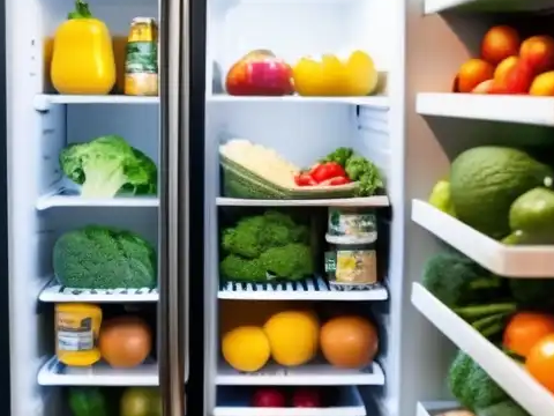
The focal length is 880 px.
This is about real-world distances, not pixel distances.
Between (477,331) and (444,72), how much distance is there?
59cm

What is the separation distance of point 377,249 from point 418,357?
295 mm

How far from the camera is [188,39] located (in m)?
1.67

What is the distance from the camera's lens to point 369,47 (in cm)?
209

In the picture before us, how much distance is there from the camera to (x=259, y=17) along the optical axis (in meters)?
2.22

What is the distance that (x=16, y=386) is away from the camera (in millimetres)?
1905

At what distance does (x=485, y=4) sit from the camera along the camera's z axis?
1794mm

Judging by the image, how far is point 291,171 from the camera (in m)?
2.00

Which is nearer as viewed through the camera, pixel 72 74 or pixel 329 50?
pixel 72 74

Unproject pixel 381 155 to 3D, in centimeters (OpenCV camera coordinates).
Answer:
(24, -12, 205)

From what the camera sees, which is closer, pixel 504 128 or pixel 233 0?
pixel 504 128

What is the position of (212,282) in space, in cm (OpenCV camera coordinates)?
(-14, 16, 191)

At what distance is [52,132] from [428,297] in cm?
97

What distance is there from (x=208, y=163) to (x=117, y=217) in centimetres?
45

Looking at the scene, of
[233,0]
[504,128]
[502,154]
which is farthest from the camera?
[233,0]

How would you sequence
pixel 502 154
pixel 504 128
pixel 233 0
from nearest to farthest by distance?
pixel 502 154, pixel 504 128, pixel 233 0

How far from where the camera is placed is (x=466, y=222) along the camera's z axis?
1.56 meters

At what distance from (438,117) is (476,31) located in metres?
0.20

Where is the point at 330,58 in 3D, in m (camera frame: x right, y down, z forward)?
(0.12, -0.33, 1.96)

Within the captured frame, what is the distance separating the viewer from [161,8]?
59.8 inches

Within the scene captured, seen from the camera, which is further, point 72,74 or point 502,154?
point 72,74

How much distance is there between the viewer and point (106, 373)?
2047 mm

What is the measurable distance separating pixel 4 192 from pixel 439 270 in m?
0.90
